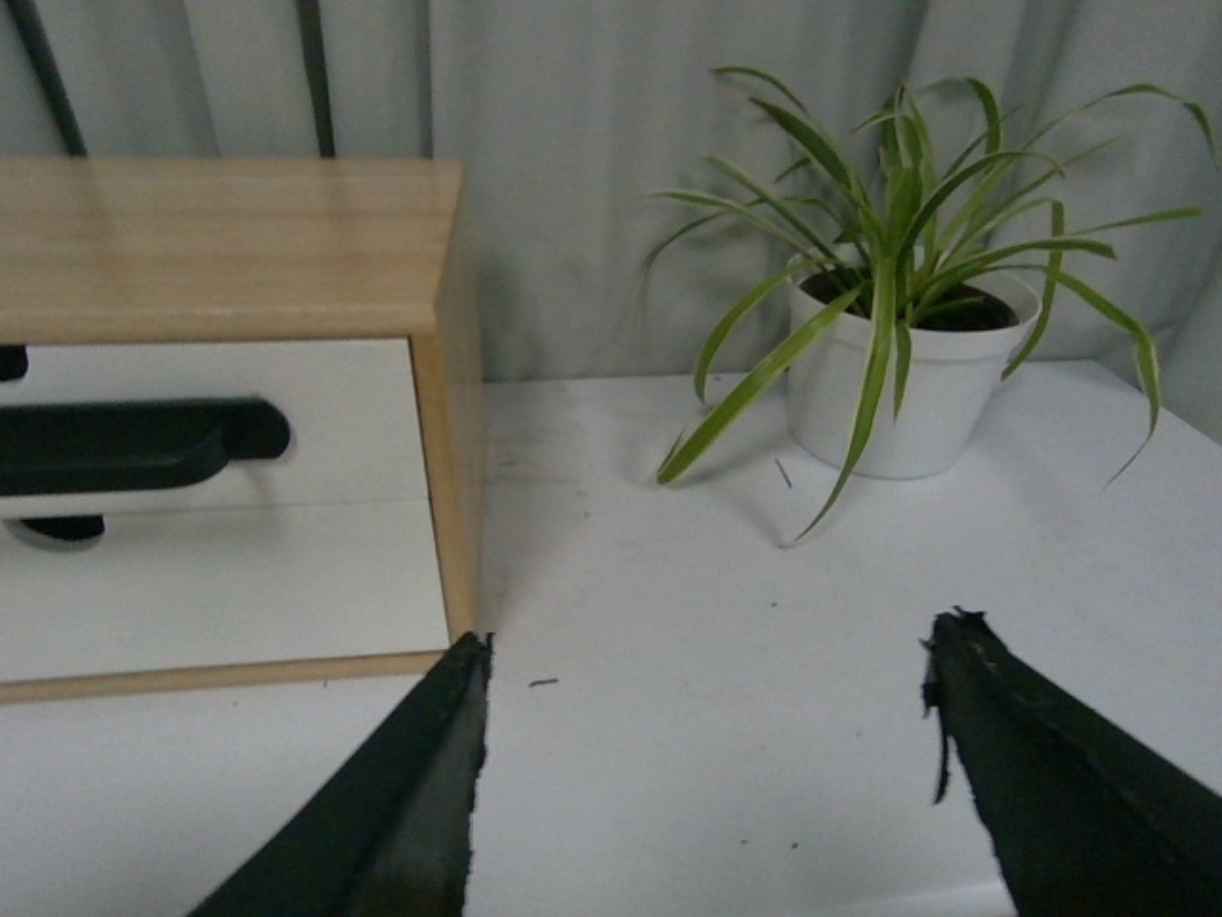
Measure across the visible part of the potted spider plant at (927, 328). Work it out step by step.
Actual size ≈ 29.3 cm
Opposite edges: (922, 474), (938, 83)
Size in the image = √((938 − 922)² + (474 − 83)²) = 391 px
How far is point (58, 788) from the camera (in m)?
0.352
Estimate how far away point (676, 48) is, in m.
0.536
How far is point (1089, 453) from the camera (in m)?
0.622
